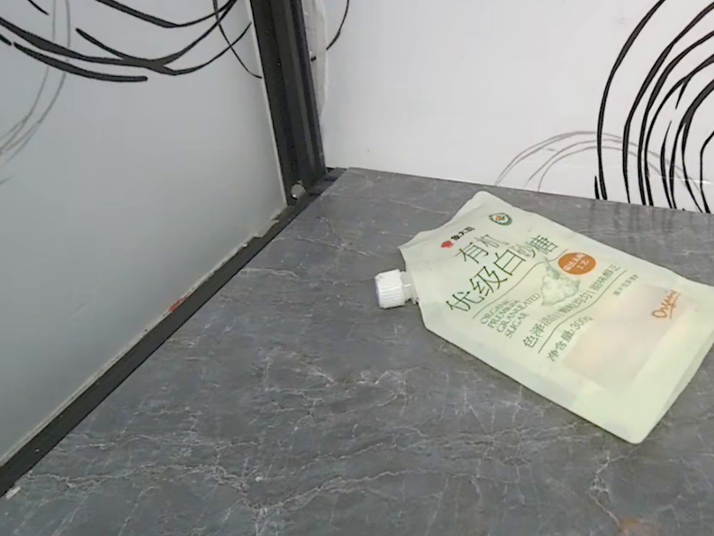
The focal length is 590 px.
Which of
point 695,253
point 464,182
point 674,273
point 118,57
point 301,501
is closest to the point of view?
point 301,501

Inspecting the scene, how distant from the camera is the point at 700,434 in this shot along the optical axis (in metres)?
0.260

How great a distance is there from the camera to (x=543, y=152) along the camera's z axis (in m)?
0.509

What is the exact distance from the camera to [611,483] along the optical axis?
252 millimetres

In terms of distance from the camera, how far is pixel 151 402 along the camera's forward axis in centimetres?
34.4

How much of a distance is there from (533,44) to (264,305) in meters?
0.290

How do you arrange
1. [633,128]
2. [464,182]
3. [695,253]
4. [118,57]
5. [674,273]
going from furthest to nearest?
[464,182] → [633,128] → [118,57] → [695,253] → [674,273]

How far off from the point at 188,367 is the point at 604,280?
0.784 feet

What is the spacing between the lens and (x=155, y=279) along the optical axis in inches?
18.87

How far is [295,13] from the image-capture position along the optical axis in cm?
52.9

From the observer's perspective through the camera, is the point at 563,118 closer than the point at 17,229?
No

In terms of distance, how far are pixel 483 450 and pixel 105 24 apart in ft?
1.069

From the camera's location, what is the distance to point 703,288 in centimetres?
32.9

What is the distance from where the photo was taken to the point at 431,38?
515mm

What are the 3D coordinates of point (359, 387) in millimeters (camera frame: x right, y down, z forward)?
(5, 58, 327)

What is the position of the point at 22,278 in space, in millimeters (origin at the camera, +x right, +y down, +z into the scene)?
(-169, 3, 395)

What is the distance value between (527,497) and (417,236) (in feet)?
0.671

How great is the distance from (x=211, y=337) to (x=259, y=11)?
27.4cm

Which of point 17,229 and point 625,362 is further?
point 17,229

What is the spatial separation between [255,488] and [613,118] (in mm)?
377

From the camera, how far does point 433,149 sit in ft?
1.821

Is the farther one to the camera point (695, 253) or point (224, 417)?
point (695, 253)

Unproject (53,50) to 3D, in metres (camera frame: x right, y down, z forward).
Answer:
(-0.156, -0.113, 0.388)
